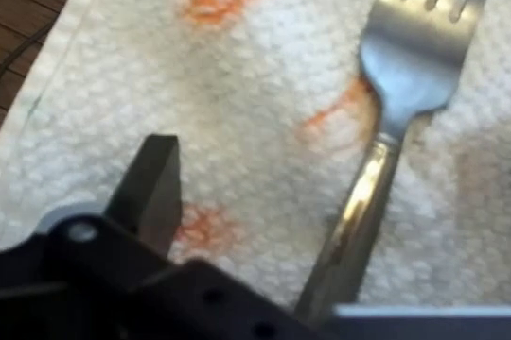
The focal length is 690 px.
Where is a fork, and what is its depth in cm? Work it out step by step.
Location: (422, 21)
Opposite edges: (360, 47), (456, 84)
Apparent size = √((456 - 360)² + (84 - 47)²) = 103 px
True size ≈ 2.6 cm
Distance = focal length · true size / apparent size = 690 · 2.6 / 103 = 17.4 cm
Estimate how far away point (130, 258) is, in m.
0.107
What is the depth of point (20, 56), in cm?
111.6
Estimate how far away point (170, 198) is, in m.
0.149
